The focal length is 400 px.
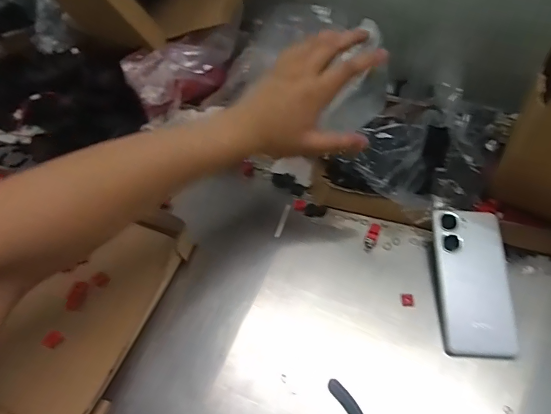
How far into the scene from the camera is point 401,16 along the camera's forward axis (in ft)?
1.95

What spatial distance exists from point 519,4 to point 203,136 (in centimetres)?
47.8

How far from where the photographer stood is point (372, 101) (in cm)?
56.1

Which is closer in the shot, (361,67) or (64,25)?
(361,67)

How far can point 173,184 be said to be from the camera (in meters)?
0.39

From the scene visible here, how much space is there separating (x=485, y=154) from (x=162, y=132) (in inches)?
16.13

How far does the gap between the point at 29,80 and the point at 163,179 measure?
1.296ft

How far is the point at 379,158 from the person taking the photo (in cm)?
50.7

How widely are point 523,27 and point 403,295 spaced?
0.42m

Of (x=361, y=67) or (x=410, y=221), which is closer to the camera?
(x=361, y=67)

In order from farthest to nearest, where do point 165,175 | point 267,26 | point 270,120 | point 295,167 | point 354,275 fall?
point 267,26 > point 295,167 > point 354,275 > point 270,120 > point 165,175

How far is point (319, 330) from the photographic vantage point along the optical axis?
1.370 feet

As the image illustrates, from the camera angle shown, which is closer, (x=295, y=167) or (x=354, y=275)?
(x=354, y=275)

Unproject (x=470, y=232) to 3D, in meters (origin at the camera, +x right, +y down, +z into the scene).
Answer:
(0.224, 0.029, 0.444)

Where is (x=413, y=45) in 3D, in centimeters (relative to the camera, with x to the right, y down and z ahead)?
(21.2, -24.8, 60.5)

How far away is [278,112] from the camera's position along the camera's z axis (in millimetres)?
416

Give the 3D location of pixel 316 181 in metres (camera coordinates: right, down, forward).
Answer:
(0.055, -0.034, 0.534)

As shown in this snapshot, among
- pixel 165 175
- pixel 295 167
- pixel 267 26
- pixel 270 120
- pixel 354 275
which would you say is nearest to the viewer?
pixel 165 175

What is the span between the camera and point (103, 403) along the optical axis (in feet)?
1.18

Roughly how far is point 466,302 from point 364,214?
15.3 centimetres

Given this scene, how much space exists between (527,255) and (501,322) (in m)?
0.11

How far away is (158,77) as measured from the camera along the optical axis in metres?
0.55

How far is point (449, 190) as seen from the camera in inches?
19.41
